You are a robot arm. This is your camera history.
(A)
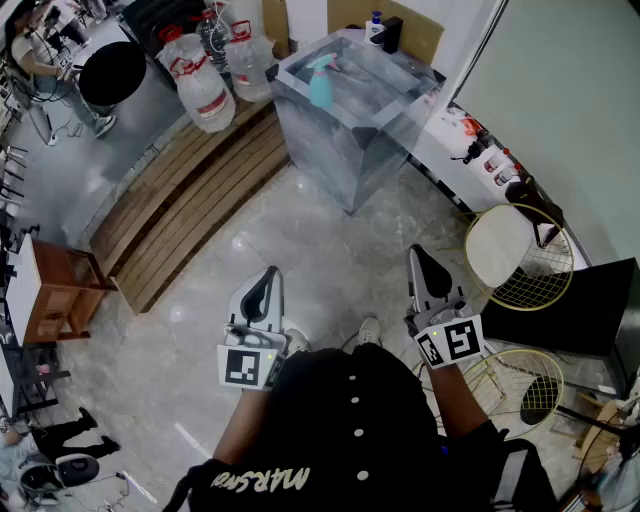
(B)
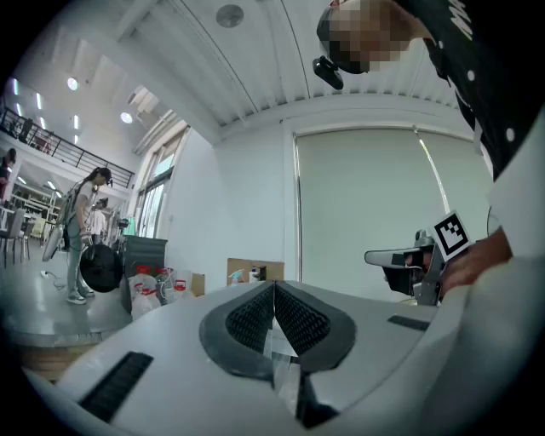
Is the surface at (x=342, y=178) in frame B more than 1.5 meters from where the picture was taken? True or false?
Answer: false
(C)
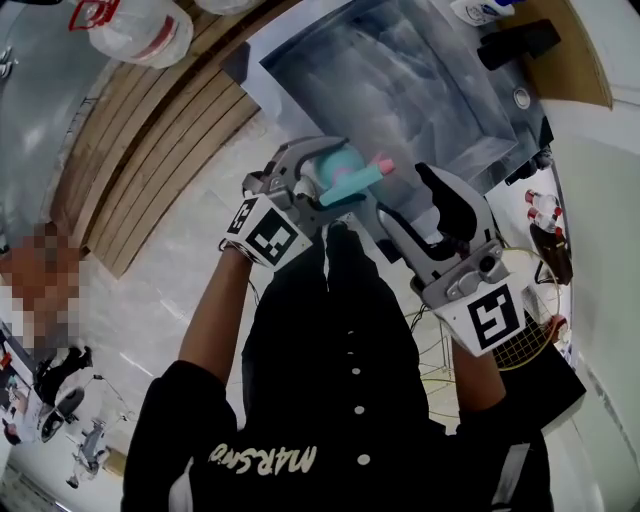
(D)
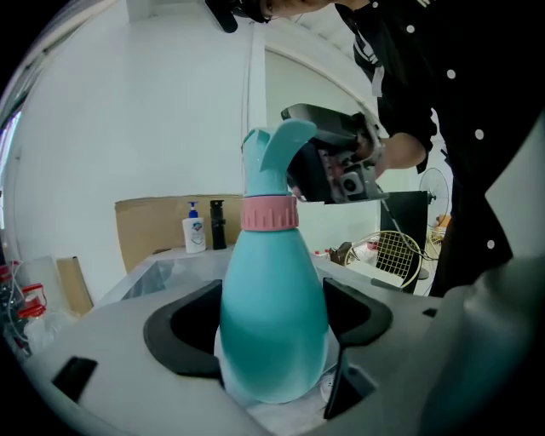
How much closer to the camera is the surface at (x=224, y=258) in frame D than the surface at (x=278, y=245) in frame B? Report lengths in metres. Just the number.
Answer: 0.73
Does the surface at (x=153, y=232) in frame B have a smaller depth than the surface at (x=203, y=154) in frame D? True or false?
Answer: false
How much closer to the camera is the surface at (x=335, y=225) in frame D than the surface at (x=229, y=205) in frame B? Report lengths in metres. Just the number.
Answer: 0.36
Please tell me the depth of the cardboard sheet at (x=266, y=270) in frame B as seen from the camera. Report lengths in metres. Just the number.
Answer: 1.04
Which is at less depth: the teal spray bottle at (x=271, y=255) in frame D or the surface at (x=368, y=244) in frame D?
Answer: teal spray bottle at (x=271, y=255) in frame D
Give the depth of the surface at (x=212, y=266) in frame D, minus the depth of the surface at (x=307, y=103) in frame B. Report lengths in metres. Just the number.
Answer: -0.82
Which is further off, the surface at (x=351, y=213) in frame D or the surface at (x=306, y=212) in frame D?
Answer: surface at (x=351, y=213) in frame D
